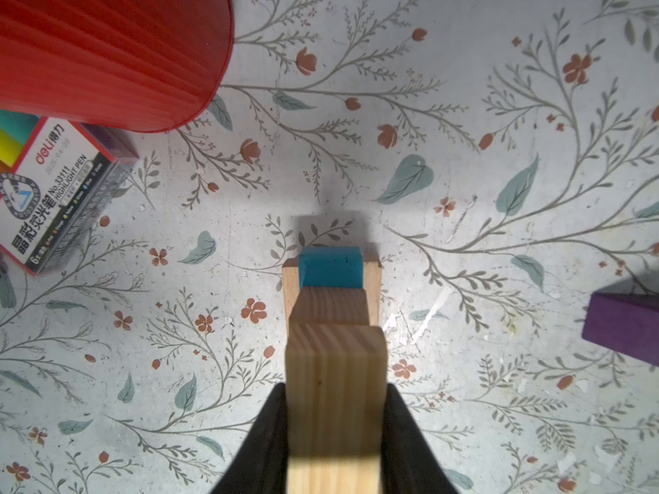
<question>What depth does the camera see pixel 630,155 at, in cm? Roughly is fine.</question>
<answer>About 14 cm.</answer>
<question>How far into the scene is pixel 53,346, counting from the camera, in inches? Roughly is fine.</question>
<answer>8 in, roughly.</answer>
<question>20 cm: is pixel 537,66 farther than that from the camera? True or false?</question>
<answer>False.</answer>
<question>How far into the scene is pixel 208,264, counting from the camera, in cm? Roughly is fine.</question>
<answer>Roughly 18 cm from the viewpoint.</answer>
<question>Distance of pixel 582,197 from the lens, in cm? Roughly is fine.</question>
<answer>15 cm.</answer>
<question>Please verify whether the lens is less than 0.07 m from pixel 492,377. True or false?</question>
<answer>False.</answer>
